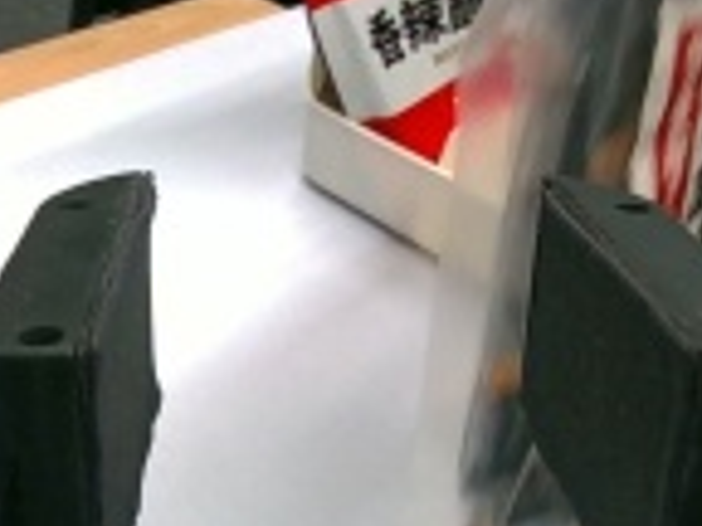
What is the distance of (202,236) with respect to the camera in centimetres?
50.0

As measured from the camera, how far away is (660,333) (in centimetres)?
8.4

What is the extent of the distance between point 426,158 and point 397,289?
0.070m

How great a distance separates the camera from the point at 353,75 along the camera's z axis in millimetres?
499

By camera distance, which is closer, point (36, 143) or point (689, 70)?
point (689, 70)

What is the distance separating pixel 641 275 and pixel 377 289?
404mm

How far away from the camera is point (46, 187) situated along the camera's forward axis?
1.656ft

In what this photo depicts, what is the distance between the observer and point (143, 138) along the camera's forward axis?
56.2 cm

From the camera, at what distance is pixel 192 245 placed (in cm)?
49.1

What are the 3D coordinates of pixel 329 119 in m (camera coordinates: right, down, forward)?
(-0.012, -0.070, 0.520)

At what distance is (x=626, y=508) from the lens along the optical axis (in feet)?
0.296

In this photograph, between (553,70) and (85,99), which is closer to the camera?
(553,70)

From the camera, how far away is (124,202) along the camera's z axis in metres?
0.105

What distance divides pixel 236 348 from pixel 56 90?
0.232m

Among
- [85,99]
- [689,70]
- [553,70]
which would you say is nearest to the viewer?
[553,70]

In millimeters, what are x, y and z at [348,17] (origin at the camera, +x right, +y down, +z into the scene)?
(-2, -112, 491)

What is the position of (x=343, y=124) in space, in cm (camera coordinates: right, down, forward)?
(-0.5, -6.7, 51.6)

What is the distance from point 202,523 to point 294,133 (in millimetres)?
296

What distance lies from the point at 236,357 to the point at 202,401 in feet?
0.104

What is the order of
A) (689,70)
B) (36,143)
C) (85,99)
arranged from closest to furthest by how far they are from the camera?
(689,70), (36,143), (85,99)

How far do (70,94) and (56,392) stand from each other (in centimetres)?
53.4

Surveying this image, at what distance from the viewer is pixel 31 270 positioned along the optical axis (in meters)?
0.091

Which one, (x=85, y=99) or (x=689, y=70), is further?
(x=85, y=99)
